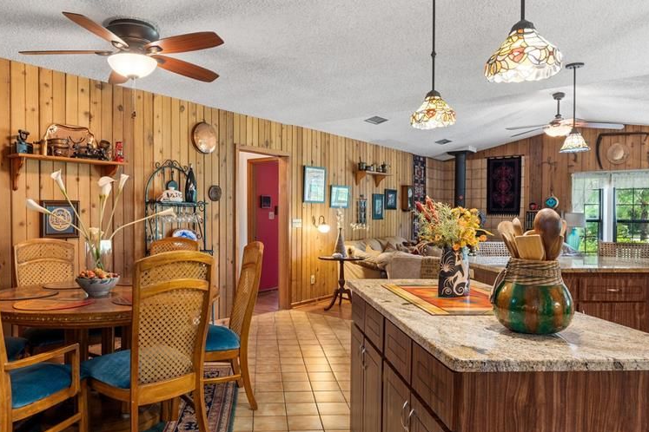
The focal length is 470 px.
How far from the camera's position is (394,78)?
4.03 m

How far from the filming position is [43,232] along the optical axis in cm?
354

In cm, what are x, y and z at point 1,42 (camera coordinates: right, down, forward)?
(-216, -117, 296)

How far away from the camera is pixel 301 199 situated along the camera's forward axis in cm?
625

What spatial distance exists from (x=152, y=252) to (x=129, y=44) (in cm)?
163

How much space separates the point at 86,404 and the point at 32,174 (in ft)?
6.93

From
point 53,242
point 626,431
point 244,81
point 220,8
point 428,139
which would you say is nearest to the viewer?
point 626,431

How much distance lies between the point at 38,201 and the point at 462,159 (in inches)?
308

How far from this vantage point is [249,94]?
4.43 metres

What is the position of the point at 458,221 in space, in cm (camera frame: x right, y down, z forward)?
(57, 3, 207)

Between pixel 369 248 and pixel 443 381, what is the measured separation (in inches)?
224

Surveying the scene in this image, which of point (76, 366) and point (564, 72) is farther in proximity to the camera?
point (564, 72)

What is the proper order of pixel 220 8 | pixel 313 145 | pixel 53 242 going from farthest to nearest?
1. pixel 313 145
2. pixel 53 242
3. pixel 220 8

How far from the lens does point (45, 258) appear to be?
3.22 meters

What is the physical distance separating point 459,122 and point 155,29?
17.6 ft

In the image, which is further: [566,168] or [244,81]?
[566,168]

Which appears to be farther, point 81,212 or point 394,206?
point 394,206

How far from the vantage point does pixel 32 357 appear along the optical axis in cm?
183

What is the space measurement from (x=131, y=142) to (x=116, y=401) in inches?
94.4

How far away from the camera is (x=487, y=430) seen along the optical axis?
1.26m

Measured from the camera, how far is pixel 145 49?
2545 mm

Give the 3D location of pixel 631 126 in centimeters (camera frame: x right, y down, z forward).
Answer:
(499, -147, 817)

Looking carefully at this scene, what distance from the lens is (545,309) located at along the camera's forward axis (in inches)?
57.6
